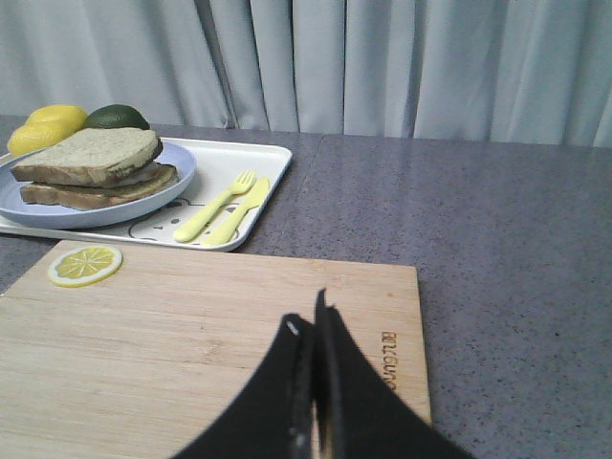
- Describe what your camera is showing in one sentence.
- A wooden board with a lemon slice on its corner lies on a dark speckled surface, with a white tray behind it holding yellow utensils and a plate of bread, and a pale curtain at the back.
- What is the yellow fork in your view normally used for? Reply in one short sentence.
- It is used for picking up and eating food.
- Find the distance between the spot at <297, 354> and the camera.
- 9.1 cm
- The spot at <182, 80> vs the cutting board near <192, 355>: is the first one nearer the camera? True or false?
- false
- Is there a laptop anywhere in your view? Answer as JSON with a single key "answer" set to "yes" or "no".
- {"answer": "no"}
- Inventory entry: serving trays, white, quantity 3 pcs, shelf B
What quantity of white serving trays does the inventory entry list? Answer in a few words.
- 3 pcs
